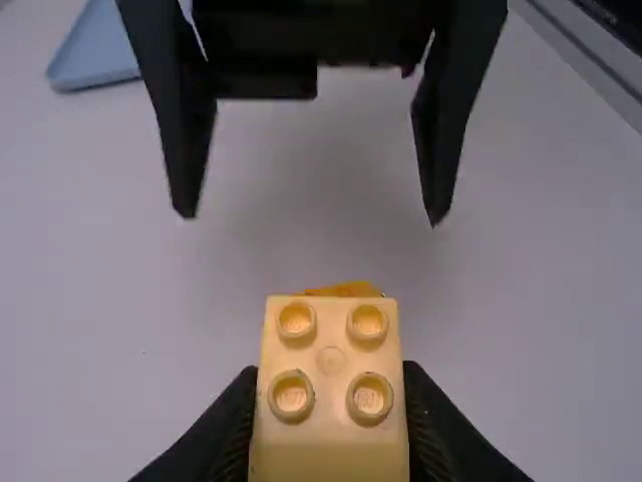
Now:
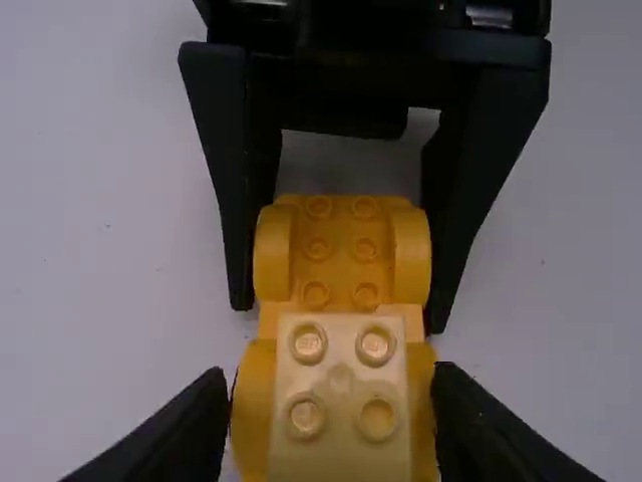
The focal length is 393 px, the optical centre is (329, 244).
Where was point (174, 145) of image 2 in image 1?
[176, 284]
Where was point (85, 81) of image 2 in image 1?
[98, 252]
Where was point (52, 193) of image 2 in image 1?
[95, 343]
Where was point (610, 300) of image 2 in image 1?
[496, 314]
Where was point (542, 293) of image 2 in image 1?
[451, 322]
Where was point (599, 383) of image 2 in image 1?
[499, 371]
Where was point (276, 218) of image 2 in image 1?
moved
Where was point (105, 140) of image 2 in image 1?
[124, 293]
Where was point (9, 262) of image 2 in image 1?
[77, 402]
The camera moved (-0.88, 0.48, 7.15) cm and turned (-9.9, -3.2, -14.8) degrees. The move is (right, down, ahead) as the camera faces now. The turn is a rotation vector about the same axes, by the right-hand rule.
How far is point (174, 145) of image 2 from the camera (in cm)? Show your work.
In image 1: (176, 284)
Lens distortion: small
Without the rotation = (176, 284) rotated by (9.9, 3.2, 14.8) degrees = (203, 179)
Disparity in y = 179 - 145 = 34 px
Pixels from centre = 179 - 244 = -65 px
Depth = (focal length · move down - pixels from centre · move ahead) / disparity = (393 · 0.48 - (-65) · 7.15) / 34 = (188.64 - (-464.75)) / 34 = 653.39 / 34 = 19.2 cm
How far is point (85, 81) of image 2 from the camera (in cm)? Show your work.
In image 1: (98, 252)
Lens distortion: small
Without the rotation = (98, 252) rotated by (9.9, 3.2, 14.8) degrees = (136, 129)
Disparity in x = 136 - 85 = 51 px
Pixels from centre = 136 - 329 = -193 px
Depth = (focal length · move right - pixels from centre · move ahead) / disparity = (393 · (-0.88) - (-193) · 7.15) / 51 = (-345.84 - (-1379.95)) / 51 = 1034.11 / 51 = 20.3 cm
